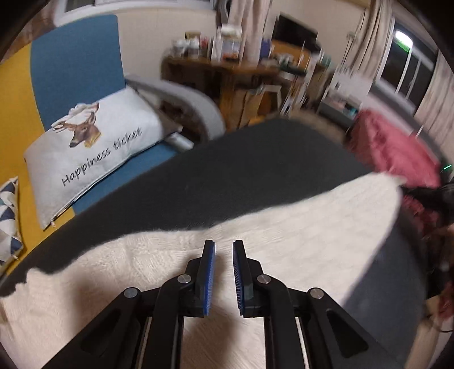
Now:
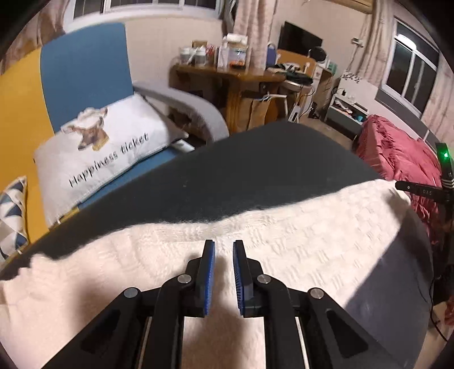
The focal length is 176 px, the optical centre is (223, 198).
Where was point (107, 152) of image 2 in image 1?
[100, 149]
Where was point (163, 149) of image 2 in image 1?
[156, 144]
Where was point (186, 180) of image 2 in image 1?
[185, 182]
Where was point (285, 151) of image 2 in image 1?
[281, 149]
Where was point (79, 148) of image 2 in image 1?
[71, 145]
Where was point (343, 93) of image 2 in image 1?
[336, 86]
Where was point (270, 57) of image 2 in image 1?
[264, 51]
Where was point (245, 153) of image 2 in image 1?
[242, 152]
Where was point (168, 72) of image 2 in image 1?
[160, 64]
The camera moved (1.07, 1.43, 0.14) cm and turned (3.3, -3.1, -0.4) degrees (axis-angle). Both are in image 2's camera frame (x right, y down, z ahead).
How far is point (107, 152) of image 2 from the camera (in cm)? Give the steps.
In image 1: (100, 149)
Lens distortion: too large to triangulate
Depth by eye ≈ 42.0 cm
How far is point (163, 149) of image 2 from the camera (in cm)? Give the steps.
In image 1: (156, 144)
Lens distortion: too large to triangulate
Depth by eye ≈ 56.8 cm
